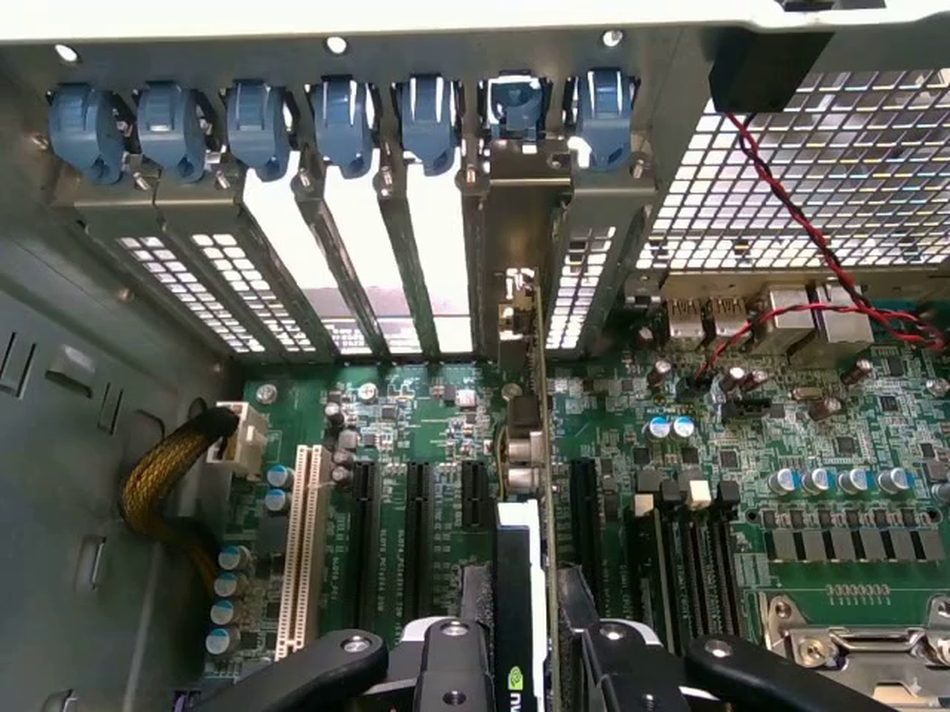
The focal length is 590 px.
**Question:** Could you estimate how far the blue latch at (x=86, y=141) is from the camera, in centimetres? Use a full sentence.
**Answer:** The estimated depth of the blue latch at (x=86, y=141) from the camera is 13.4 centimetres.

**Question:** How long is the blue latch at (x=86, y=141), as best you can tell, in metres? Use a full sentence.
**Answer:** Taking its longest dimension, the blue latch at (x=86, y=141) measures about 0.021 metres.

